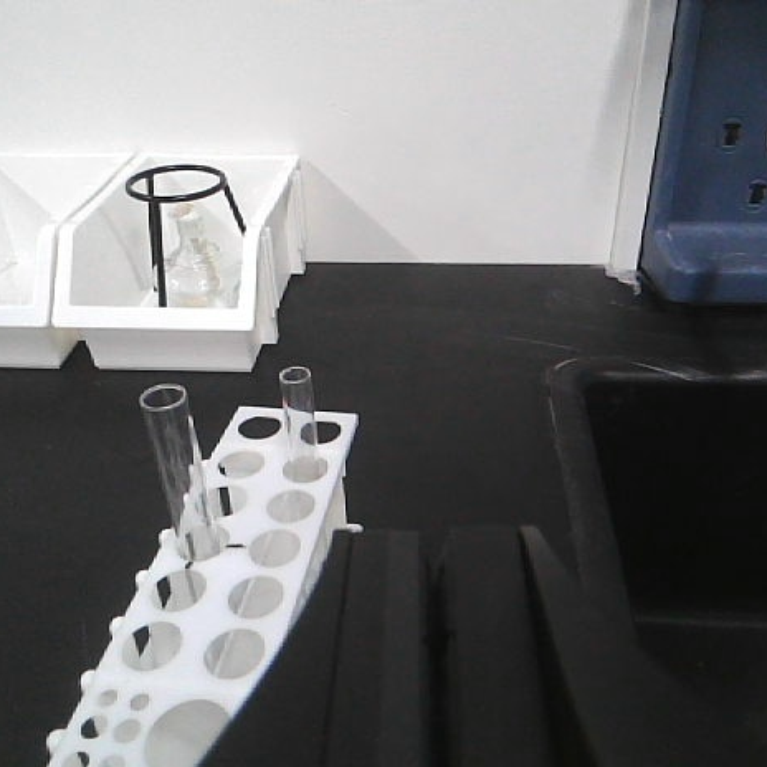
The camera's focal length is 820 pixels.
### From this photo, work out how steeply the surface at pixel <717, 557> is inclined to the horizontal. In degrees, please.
87

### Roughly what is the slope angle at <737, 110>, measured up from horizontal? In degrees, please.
89

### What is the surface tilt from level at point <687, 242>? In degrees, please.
6

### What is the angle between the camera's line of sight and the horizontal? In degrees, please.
34

